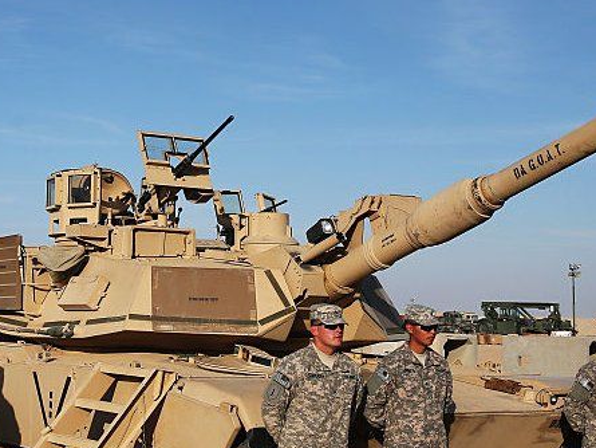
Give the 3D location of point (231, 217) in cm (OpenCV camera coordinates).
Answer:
(-79, -7, 1318)

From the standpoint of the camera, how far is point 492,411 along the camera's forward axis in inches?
366

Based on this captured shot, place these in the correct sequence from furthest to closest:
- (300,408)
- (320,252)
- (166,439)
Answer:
(320,252) > (166,439) > (300,408)

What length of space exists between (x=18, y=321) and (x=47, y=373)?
1845mm

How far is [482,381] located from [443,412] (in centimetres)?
251

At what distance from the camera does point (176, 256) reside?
11244 mm

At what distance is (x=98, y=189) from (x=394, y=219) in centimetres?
354

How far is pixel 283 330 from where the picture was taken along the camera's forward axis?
1102 cm

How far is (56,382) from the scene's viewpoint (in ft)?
34.1

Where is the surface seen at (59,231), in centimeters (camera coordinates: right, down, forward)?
(-272, 8, 1259)

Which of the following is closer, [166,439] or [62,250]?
[166,439]

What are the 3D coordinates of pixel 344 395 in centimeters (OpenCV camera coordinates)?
(31, 113, 748)

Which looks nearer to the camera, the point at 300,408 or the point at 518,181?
the point at 300,408

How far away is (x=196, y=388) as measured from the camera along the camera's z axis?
8717 millimetres

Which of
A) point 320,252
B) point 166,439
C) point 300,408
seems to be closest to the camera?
point 300,408

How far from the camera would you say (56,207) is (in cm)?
1278

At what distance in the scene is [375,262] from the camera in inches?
426

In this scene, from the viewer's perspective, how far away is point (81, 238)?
38.5 feet

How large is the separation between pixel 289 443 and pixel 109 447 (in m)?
1.93

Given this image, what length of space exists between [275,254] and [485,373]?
236 cm

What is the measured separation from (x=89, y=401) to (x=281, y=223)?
3572 millimetres

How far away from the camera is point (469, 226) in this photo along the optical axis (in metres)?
10.0
